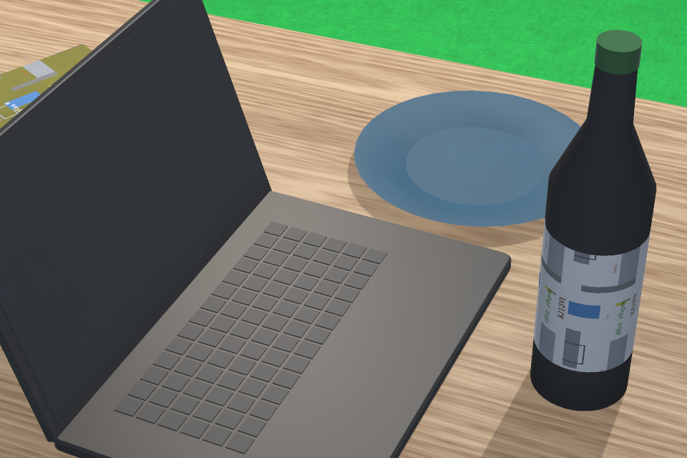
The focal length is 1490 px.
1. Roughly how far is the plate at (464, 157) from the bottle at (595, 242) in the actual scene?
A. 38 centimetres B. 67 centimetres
A. 38 centimetres
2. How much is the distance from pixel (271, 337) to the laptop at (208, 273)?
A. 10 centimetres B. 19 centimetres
A. 10 centimetres
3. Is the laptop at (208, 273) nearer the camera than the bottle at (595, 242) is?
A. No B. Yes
A. No
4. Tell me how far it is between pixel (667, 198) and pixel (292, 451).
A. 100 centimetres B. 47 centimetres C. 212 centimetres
B. 47 centimetres
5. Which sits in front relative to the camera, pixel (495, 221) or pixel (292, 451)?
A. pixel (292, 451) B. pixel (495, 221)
A. pixel (292, 451)
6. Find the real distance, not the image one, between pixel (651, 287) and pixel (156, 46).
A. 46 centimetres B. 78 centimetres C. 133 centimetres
A. 46 centimetres
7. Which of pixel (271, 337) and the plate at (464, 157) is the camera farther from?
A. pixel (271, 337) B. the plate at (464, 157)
B. the plate at (464, 157)
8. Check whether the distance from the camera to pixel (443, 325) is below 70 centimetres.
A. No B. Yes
A. No
